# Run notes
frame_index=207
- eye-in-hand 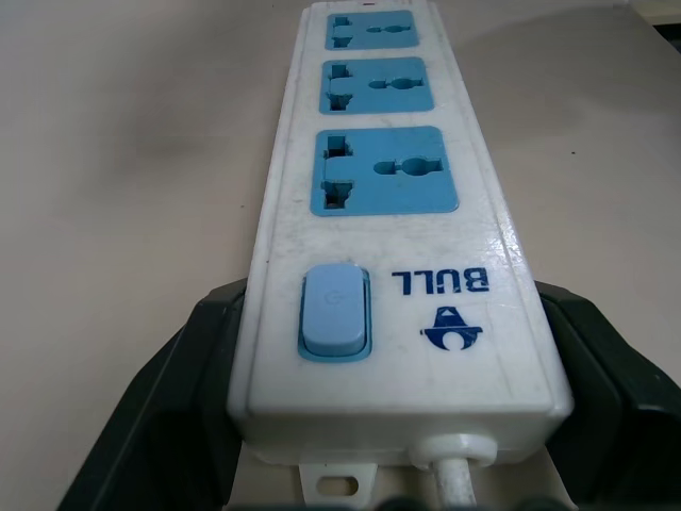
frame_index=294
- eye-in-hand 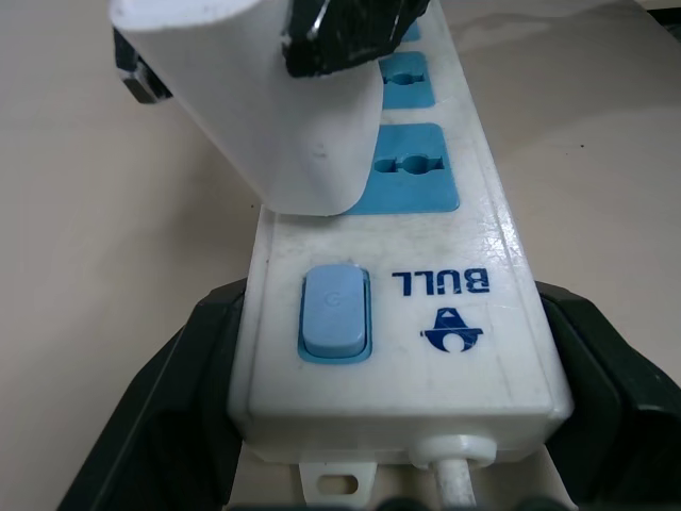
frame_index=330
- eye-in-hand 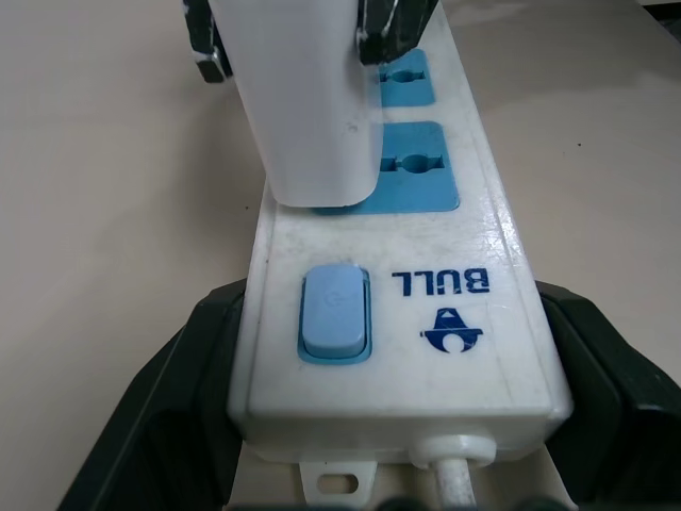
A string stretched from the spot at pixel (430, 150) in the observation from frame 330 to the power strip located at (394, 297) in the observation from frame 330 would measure 41 millimeters.
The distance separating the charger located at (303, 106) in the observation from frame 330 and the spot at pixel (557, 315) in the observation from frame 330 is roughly 57 millimeters.
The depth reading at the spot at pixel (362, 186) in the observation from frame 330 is 85 millimeters.
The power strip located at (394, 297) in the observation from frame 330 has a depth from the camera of 78 millimeters.
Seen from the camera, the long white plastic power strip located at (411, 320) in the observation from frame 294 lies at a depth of 75 millimeters.
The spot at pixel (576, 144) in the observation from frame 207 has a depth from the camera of 157 millimeters.
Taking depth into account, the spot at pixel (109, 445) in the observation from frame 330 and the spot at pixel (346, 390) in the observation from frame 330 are 35 millimeters apart.
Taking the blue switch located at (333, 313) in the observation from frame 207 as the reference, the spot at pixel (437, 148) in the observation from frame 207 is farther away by 31 millimeters.
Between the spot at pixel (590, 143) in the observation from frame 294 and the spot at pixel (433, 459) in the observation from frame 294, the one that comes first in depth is the spot at pixel (433, 459) in the observation from frame 294.
